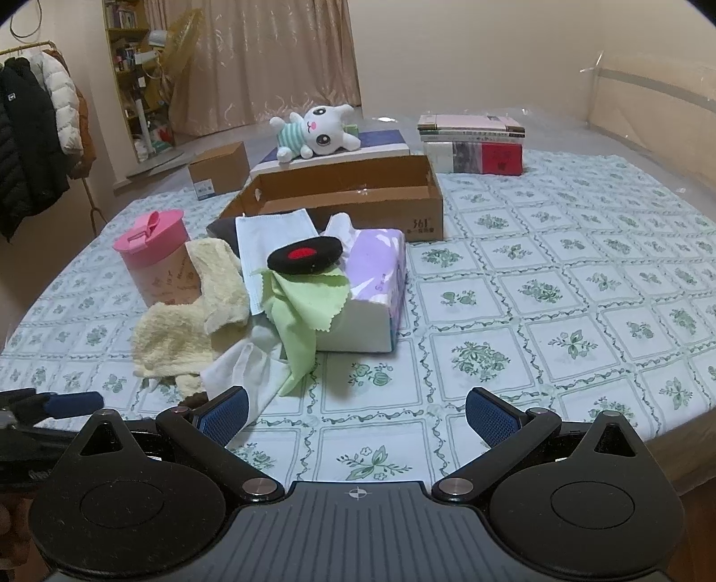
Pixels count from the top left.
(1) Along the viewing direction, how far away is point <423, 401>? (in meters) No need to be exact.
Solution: The depth is 0.27 meters.
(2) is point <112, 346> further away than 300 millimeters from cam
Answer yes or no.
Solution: yes
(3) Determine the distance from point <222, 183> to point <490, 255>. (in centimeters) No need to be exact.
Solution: Estimated: 66 centimeters.
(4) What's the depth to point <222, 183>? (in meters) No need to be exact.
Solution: That's 0.76 meters.
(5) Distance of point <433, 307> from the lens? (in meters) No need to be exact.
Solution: It's 0.35 meters away.
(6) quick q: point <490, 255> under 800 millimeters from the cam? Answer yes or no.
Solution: yes
